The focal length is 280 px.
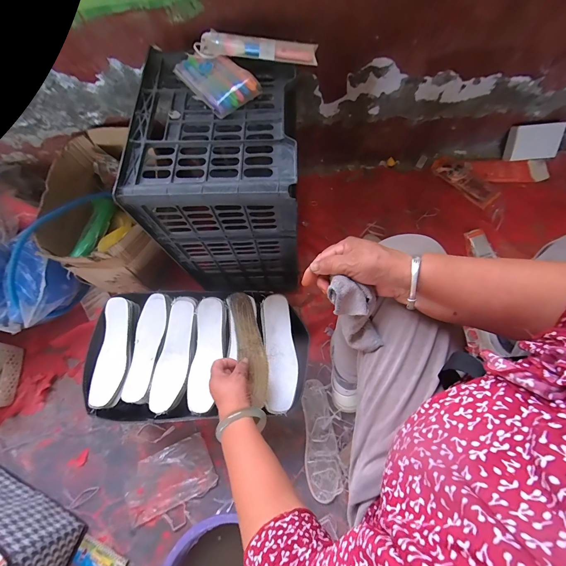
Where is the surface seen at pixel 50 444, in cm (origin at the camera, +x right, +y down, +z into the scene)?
(-61.6, 42.7, 73.9)

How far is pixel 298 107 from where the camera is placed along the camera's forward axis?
0.78 m

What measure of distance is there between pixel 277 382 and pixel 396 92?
83.5cm

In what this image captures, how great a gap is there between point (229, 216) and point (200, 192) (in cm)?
7.7

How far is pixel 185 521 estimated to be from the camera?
661mm

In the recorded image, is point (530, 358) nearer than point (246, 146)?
Yes

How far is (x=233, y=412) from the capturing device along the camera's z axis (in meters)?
0.42

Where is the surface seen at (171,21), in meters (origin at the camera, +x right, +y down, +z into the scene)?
(-0.227, -0.534, 0.570)

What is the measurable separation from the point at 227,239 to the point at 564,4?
0.91m

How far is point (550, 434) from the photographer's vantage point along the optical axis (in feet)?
0.53

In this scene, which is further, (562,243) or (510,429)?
(562,243)

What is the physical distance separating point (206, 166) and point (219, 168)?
0.071 feet

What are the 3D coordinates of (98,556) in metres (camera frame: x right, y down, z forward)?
(-0.426, 0.631, 0.644)

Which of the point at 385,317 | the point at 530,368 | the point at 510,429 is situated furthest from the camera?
the point at 385,317

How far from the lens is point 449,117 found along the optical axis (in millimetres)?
876

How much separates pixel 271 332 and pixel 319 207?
0.52 m

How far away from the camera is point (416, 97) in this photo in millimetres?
798

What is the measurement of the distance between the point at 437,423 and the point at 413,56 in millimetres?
876

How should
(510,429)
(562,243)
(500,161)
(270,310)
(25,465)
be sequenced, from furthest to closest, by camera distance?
(500,161)
(25,465)
(270,310)
(562,243)
(510,429)

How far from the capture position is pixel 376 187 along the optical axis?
3.062 feet

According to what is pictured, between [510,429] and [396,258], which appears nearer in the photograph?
[510,429]

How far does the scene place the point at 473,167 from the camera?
951 millimetres

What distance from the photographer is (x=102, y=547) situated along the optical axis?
65.0 centimetres
